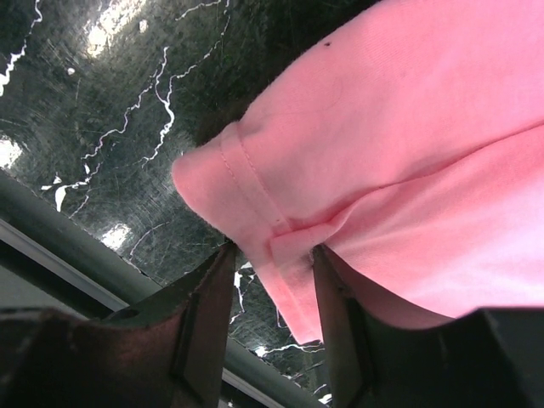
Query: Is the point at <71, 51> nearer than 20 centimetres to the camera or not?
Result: yes
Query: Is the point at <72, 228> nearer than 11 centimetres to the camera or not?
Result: no
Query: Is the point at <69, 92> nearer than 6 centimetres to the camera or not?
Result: no
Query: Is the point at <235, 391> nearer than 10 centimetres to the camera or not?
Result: no
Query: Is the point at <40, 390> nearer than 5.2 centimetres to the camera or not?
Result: yes
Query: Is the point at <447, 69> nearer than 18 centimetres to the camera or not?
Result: yes
